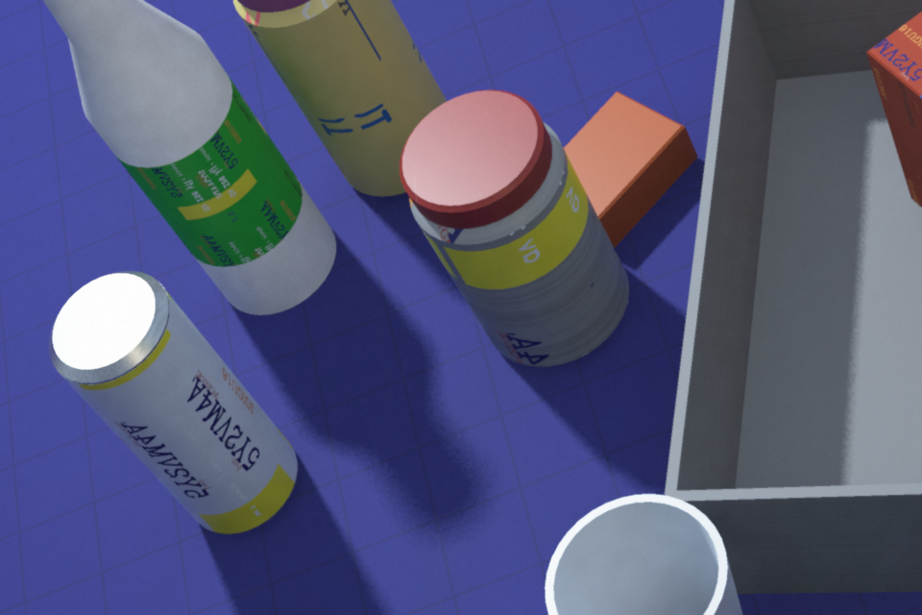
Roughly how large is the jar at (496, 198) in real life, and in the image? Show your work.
True span ≈ 12.6 cm
Endpoints: (447, 102), (579, 356)
Span in pixels = √((579 − 447)² + (356 − 102)²) = 286 px
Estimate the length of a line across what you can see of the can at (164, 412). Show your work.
True span ≈ 5.2 cm
Endpoints: (128, 447), (221, 360)
Span in pixels = √((221 − 128)² + (447 − 360)²) = 127 px
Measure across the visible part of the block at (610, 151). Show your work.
True span ≈ 4.7 cm
Endpoints: (584, 127), (660, 197)
Span in pixels = √((660 − 584)² + (197 − 127)²) = 103 px
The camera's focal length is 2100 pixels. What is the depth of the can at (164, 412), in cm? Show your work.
Depth = focal length × true span / span in pixels = 2100 × 5.2 / 127 = 86.0 cm
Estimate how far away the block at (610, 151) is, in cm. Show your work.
Depth = focal length × true span / span in pixels = 2100 × 4.7 / 103 = 95.8 cm
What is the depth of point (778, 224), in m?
0.905
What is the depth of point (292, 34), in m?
0.901
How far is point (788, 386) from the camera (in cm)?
85.7
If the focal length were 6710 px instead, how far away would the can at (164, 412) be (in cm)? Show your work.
Depth = focal length × true span / span in pixels = 6710 × 5.2 / 127 = 274.7 cm
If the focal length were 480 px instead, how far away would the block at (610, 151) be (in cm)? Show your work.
Depth = focal length × true span / span in pixels = 480 × 4.7 / 103 = 21.9 cm
